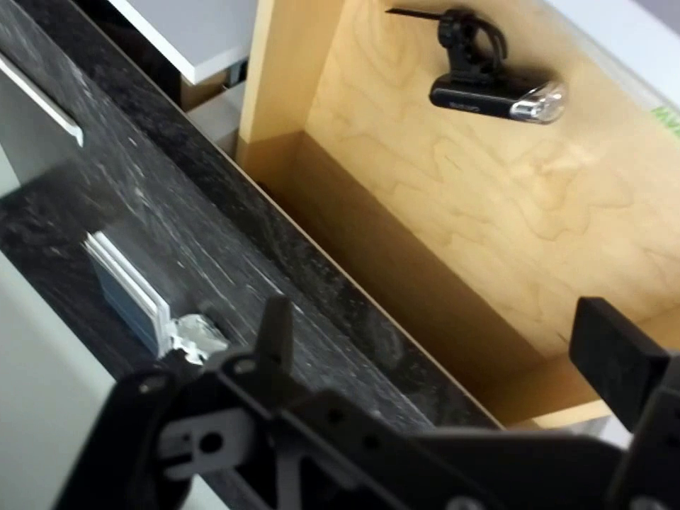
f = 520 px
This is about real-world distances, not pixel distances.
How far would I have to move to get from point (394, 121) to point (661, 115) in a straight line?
~0.204 meters
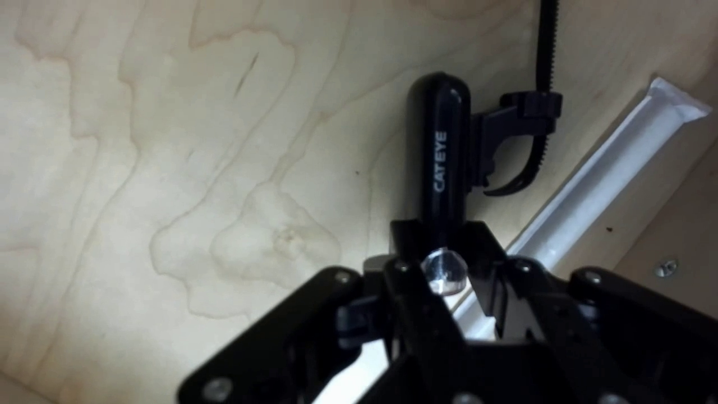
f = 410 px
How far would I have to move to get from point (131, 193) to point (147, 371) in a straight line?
~0.091 meters
